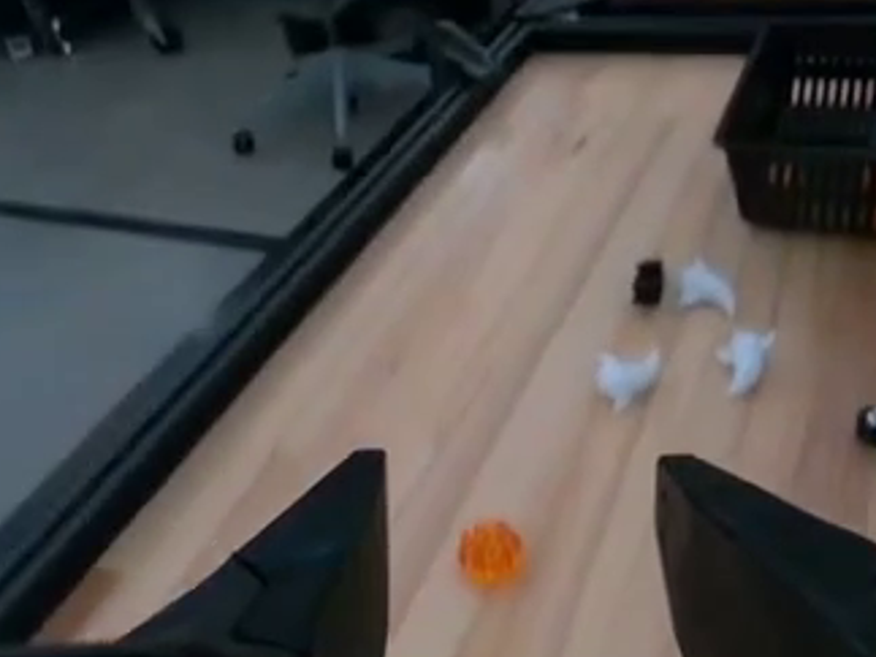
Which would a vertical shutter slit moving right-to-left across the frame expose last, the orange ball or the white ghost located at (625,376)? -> the orange ball
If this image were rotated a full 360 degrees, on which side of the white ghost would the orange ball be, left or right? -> left
